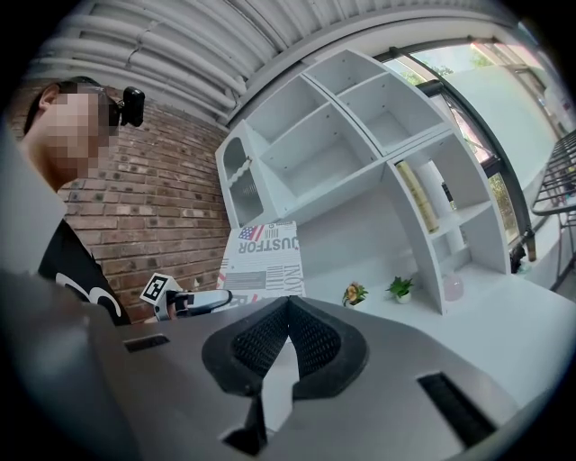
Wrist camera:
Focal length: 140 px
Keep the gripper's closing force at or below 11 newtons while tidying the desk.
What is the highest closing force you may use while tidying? The highest closing force is 11 newtons.
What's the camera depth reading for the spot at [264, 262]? Approx. 26.8 centimetres.
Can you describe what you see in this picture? A gripper points toward a white desk with shelves and small plants, while a person stands on the left.
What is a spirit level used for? A spirit level is used to check whether a surface is perfectly horizontal or vertical.
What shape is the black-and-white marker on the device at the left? Square
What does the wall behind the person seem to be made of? Brick
